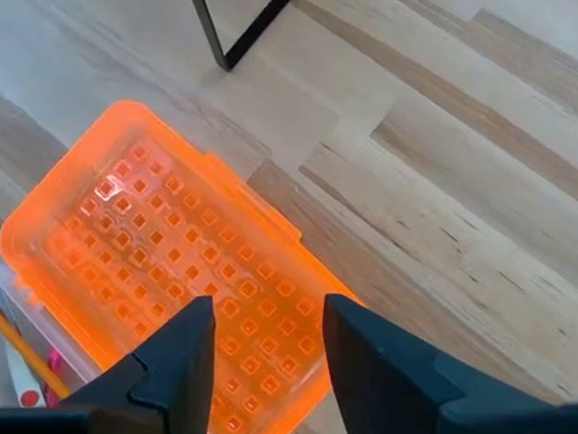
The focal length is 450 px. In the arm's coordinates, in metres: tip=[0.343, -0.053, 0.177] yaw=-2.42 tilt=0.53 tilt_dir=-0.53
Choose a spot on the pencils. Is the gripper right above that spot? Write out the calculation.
Pencils: pixel (17, 338)
Where the gripper would land: (300, 307)
Offset right in the picture ≈ -0.182 m
Offset up in the picture ≈ -0.021 m
Picture right, in the arm's axes = (cos(yaw), sin(yaw)) = (cos(-2.42), sin(-2.42)) = (-0.751, -0.661)
Picture up, in the arm's axes = (-sin(yaw), cos(yaw)) = (0.661, -0.751)
Move = offset right × picture right + offset up × picture up = -0.182 × (-0.751, -0.661) + (-0.021) × (0.661, -0.751) = (0.123, 0.136) m
Goal = tip + move = (0.343, -0.053) + (0.123, 0.136) = (0.466, 0.083) m
Length of the move = √(0.123² + 0.136²) = 0.183 m
Lined up (within 0.02 m)? 0.183 ≥ 0.02, so no
